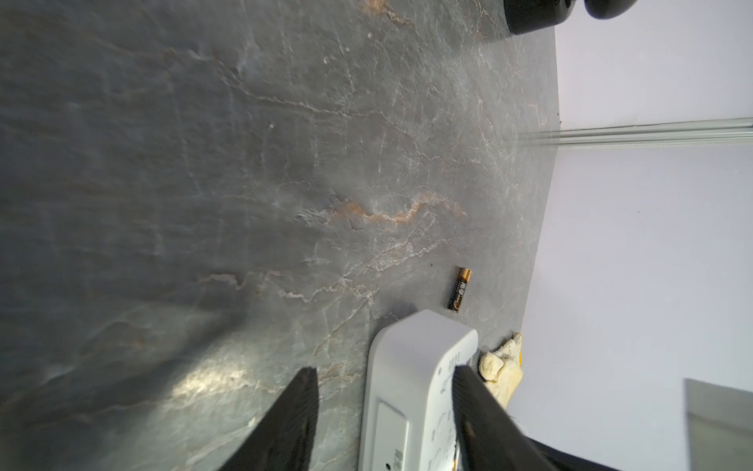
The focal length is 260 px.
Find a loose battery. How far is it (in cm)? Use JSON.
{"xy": [460, 289], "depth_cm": 26.2}
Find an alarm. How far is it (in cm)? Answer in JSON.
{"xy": [420, 367], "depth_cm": 14.5}
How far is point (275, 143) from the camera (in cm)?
10.4
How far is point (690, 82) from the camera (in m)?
0.523
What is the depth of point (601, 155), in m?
0.688
